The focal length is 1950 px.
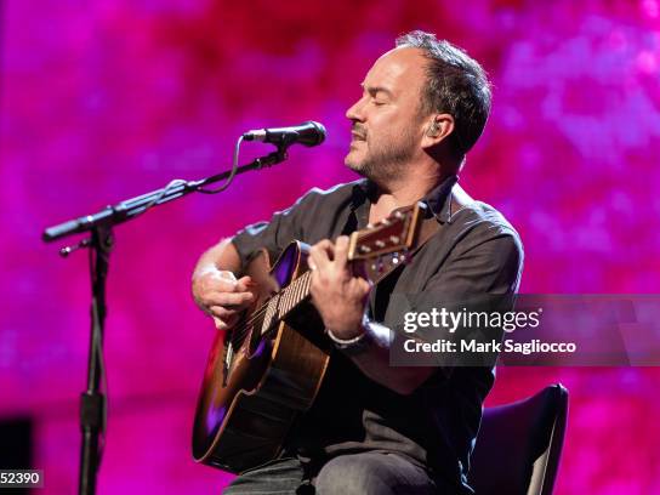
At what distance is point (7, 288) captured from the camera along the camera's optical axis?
8.18 meters

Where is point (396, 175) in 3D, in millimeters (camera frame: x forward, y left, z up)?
(5989, -203, 222)

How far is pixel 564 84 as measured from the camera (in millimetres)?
8215

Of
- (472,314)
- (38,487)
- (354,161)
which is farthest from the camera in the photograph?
(38,487)

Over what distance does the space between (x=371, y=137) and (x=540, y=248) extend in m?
2.38

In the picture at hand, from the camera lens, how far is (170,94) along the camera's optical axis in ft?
27.4

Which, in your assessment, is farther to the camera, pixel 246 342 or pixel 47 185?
pixel 47 185

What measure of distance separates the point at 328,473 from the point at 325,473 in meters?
0.03

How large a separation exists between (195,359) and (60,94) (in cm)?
128

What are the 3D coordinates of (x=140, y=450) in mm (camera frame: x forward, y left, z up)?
(8333, 813, -870)

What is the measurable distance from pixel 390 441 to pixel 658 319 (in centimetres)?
185

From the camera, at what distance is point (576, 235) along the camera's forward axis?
8.21 m

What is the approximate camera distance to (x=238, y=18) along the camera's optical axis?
8319 mm

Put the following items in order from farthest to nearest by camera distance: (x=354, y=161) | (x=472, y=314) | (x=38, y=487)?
1. (x=38, y=487)
2. (x=354, y=161)
3. (x=472, y=314)

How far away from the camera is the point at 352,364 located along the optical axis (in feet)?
16.9

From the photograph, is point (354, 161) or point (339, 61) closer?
point (354, 161)

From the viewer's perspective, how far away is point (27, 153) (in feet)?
27.3

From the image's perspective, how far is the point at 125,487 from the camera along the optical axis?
27.3ft

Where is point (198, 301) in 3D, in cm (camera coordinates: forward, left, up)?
(633, 43, -18)

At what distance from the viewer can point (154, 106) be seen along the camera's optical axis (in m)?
8.35

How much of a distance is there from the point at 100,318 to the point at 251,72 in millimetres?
3998

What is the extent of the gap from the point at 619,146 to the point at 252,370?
329 cm

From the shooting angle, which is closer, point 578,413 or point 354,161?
point 354,161
